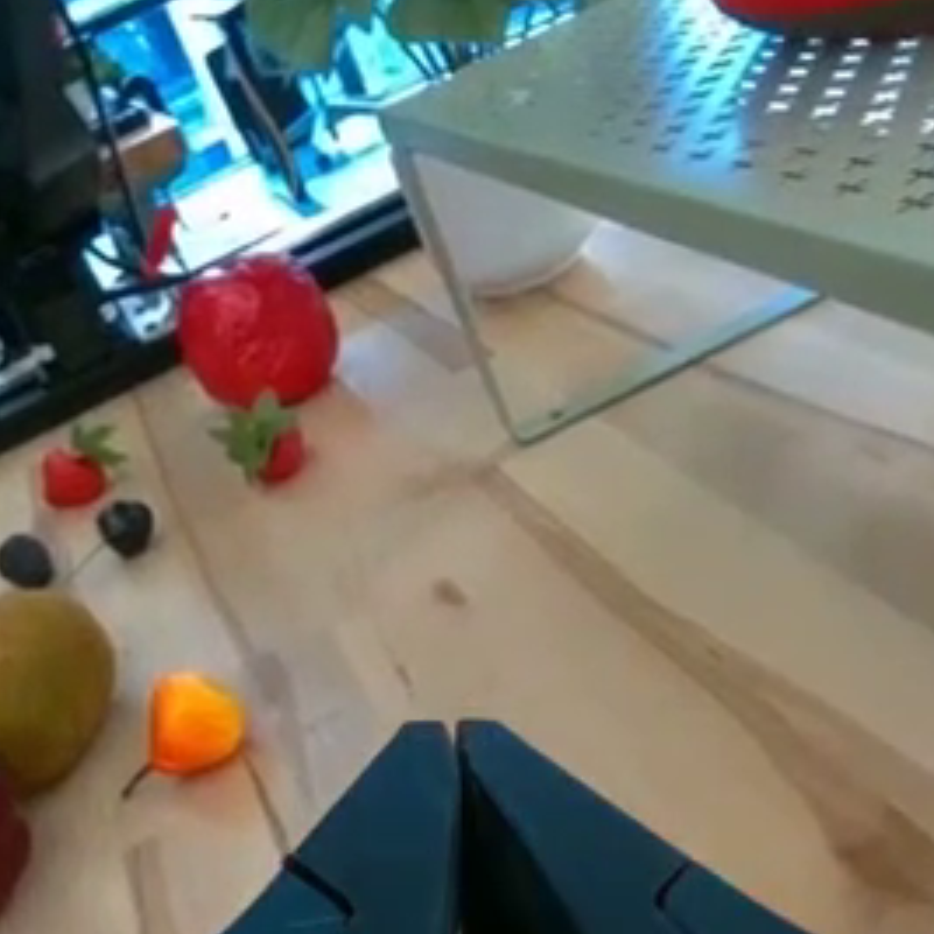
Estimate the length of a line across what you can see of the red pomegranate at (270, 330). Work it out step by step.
Real span ≈ 7.6 cm
Opposite edges: (179, 337), (333, 326)
Apparent span = √((333 - 179)² + (337 - 326)²) = 154 px
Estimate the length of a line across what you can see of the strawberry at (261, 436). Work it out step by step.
Real span ≈ 3.6 cm
Opposite edges: (239, 409), (293, 474)
Apparent span = √((293 - 239)² + (474 - 409)²) = 85 px
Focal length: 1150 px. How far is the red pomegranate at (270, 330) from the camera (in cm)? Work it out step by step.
Distance = focal length · real span / apparent span = 1150 · 7.6 / 154 = 56.8 cm
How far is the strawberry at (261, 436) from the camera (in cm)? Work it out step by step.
Distance = focal length · real span / apparent span = 1150 · 3.6 / 85 = 48.7 cm
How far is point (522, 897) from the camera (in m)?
0.079
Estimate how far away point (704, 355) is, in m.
0.453
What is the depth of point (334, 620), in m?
0.400
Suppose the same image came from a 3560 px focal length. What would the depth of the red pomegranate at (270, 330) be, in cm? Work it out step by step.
Distance = focal length · real span / apparent span = 3560 · 7.6 / 154 = 175.7 cm
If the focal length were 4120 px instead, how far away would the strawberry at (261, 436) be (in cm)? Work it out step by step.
Distance = focal length · real span / apparent span = 4120 · 3.6 / 85 = 174.5 cm
